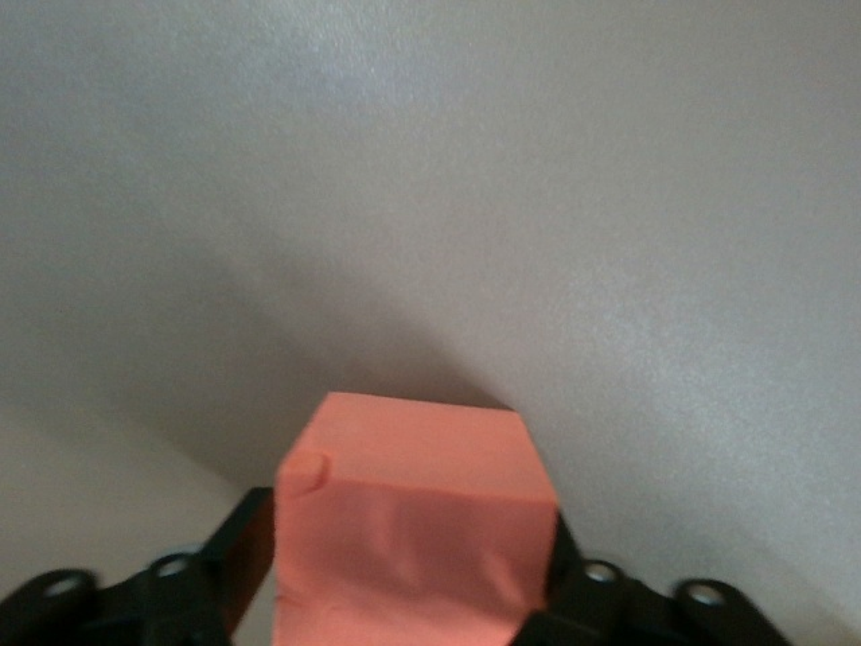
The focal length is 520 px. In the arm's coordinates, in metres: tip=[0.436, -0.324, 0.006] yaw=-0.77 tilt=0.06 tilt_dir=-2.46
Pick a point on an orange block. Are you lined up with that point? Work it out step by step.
Orange block: pixel (417, 505)
Where the gripper would land: (402, 525)
Offset right in the image ≈ 0.008 m
Offset up in the image ≈ 0.032 m
Image right, in the arm's axes = (cos(yaw), sin(yaw)) = (cos(-0.77), sin(-0.77)) = (0.718, -0.696)
Image up, in the arm's axes = (-sin(yaw), cos(yaw)) = (0.696, 0.718)
Move = offset right · image right + offset up · image up = 0.008 · (0.718, -0.696) + 0.032 · (0.696, 0.718) = (0.028, 0.017) m
New position = tip + move = (0.436, -0.324) + (0.028, 0.017) = (0.464, -0.307) m
Length of the move = √(0.028² + 0.017²) = 0.033 m
Lined up (within 0.02 m)? 0.033 ≥ 0.02, so no
